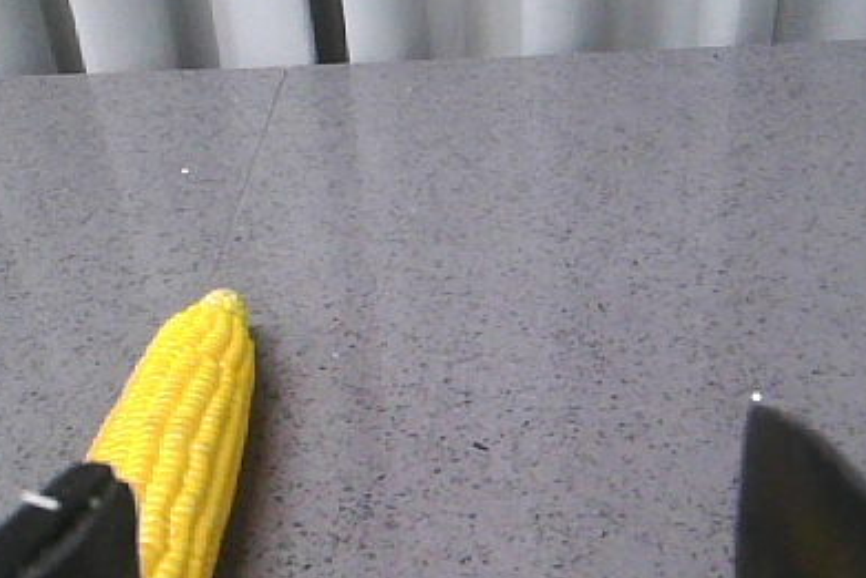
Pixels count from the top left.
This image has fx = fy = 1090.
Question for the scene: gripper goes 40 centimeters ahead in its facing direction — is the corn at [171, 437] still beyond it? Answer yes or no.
no
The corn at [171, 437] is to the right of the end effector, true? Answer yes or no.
no
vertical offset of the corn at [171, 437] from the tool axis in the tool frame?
down 11.1 centimeters
